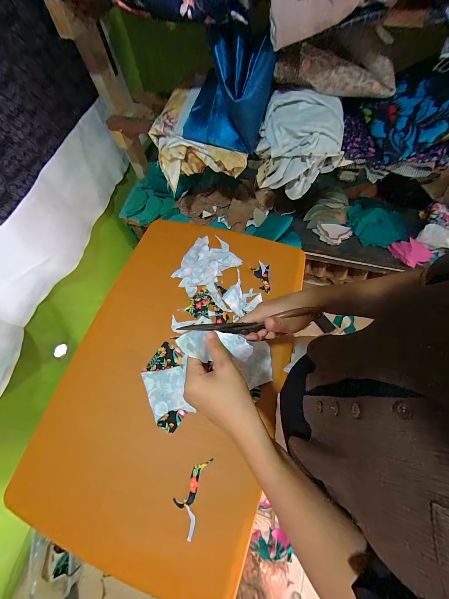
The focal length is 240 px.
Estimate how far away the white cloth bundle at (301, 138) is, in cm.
56.4
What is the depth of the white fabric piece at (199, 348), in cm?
28.9
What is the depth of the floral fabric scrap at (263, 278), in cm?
62.0
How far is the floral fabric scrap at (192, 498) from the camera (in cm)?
44.0
